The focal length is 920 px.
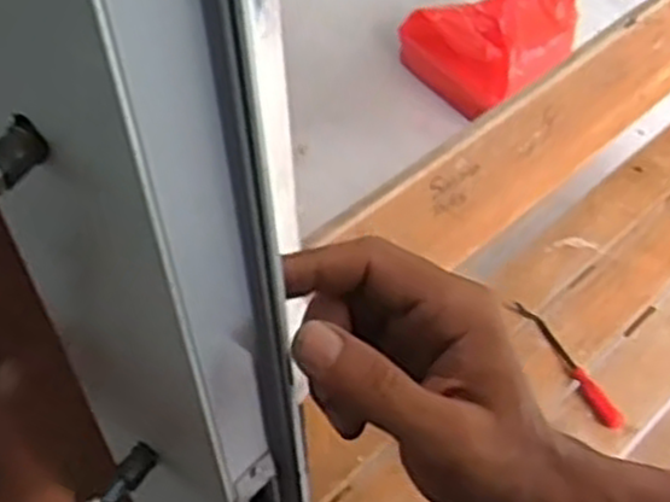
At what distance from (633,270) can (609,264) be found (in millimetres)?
35

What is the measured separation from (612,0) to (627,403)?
170.0cm

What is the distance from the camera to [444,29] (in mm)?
2142

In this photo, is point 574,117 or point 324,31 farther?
point 324,31

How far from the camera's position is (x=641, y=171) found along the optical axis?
4.803 ft

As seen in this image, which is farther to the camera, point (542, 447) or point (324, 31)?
point (324, 31)

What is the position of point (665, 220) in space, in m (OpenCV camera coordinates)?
(0.503, -0.047, 1.392)

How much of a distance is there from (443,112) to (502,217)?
121.0 centimetres

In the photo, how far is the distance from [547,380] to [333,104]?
1037 millimetres

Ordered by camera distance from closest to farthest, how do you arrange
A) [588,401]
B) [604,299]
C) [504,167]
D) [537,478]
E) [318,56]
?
[537,478] < [504,167] < [588,401] < [604,299] < [318,56]

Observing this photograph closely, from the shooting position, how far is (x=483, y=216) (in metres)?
1.03

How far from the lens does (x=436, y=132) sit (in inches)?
86.85

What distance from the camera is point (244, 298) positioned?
1.125 feet

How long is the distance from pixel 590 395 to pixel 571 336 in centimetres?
10.5

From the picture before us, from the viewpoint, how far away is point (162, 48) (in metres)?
0.24

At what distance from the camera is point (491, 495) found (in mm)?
332

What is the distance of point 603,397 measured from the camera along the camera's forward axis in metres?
1.17

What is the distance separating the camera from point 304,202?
6.570ft

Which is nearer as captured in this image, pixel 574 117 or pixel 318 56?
pixel 574 117

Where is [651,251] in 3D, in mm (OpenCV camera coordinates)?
(470, 1, 1362)

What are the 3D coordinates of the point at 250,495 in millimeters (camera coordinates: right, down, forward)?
(-41, 118, 446)

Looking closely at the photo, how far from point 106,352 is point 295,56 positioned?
1.79 meters

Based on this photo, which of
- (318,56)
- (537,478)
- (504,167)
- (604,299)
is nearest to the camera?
(537,478)
